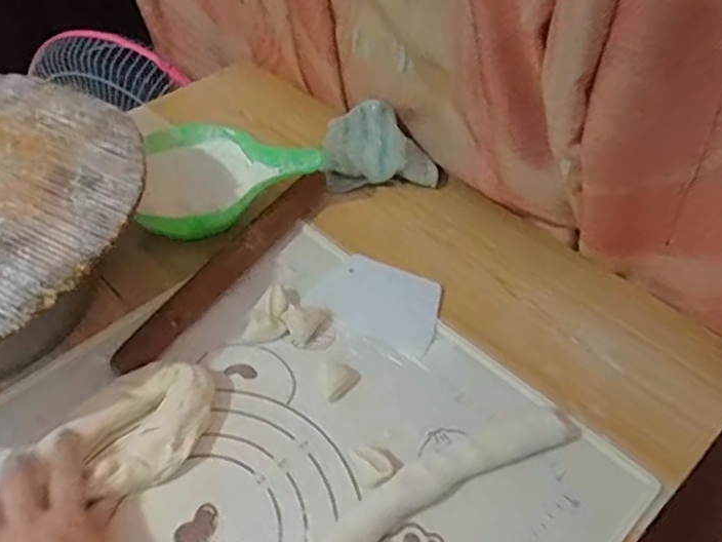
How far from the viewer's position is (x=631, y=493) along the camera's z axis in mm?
471

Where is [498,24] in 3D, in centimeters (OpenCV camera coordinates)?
(10.7, -19.2, 52.1)

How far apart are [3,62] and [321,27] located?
659 millimetres

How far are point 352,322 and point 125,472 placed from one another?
220mm

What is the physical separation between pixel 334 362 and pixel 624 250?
0.278m

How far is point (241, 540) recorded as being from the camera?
44.3cm

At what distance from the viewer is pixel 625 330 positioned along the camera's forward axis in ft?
1.903

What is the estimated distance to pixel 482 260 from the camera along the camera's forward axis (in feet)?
2.071

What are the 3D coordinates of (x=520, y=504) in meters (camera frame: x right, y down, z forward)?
(0.110, 0.161, 0.463)

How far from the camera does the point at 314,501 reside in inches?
18.28

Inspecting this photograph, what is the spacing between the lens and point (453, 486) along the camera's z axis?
1.512 ft

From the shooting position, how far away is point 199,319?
569mm

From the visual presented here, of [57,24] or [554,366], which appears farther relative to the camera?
[57,24]

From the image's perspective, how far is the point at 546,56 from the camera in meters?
0.504

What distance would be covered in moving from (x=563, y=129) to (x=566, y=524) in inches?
11.37

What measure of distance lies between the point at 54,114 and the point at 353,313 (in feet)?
1.036

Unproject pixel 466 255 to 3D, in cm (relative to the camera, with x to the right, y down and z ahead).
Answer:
(10.0, -1.5, 63.7)

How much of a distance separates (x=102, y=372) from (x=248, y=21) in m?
0.499

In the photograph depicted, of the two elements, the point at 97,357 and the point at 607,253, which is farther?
the point at 607,253

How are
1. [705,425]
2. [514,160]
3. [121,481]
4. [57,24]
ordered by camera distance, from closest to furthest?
1. [121,481]
2. [705,425]
3. [514,160]
4. [57,24]

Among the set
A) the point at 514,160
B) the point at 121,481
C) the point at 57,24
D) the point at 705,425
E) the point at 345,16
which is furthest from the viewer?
the point at 57,24

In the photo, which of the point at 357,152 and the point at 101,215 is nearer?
the point at 101,215

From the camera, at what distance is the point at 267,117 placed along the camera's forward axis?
808mm
